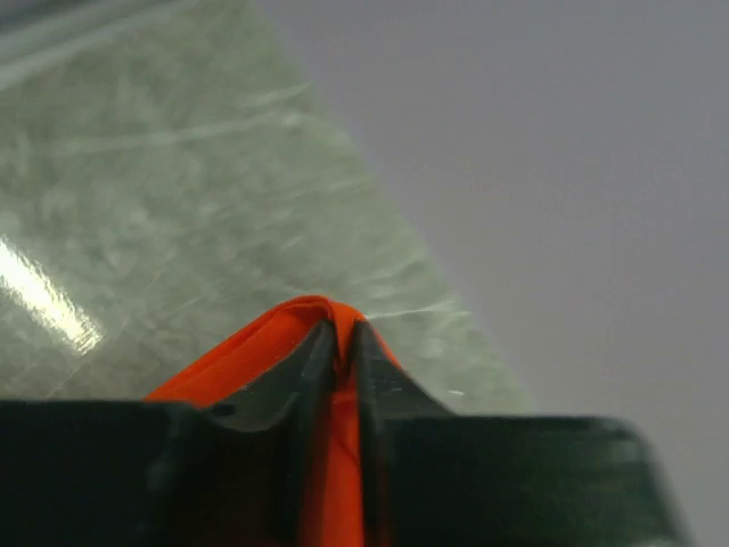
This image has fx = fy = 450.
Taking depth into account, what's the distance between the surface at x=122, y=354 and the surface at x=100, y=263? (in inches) 2.8
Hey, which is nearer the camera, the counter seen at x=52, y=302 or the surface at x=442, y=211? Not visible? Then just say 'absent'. counter seen at x=52, y=302
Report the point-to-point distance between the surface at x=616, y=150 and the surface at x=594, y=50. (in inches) 3.1
